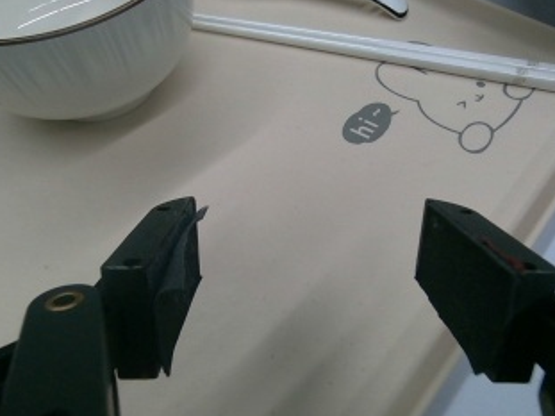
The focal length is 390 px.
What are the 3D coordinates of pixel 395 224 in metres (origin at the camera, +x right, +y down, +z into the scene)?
(0.048, 0.007, 0.160)

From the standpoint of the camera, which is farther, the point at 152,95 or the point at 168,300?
the point at 152,95

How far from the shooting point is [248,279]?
148mm

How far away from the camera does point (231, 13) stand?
0.240m

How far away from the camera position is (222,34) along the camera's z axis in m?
0.229

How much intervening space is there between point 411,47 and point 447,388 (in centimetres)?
17.2

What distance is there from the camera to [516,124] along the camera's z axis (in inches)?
7.42

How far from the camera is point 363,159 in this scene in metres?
0.178

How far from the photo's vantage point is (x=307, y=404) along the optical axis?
0.411 feet

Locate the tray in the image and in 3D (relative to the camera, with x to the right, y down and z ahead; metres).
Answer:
[268,172], at (-0.004, -0.016, 0.175)

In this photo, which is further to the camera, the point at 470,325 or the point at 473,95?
the point at 473,95

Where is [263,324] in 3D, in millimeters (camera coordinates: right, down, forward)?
(-5, 42, 139)

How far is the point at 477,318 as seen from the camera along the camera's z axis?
78 millimetres

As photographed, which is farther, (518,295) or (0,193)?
(0,193)

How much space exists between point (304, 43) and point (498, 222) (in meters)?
0.139

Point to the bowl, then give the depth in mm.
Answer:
(45, 54), 126 mm

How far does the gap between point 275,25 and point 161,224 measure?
0.183m

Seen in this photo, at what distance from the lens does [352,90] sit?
20.2 cm
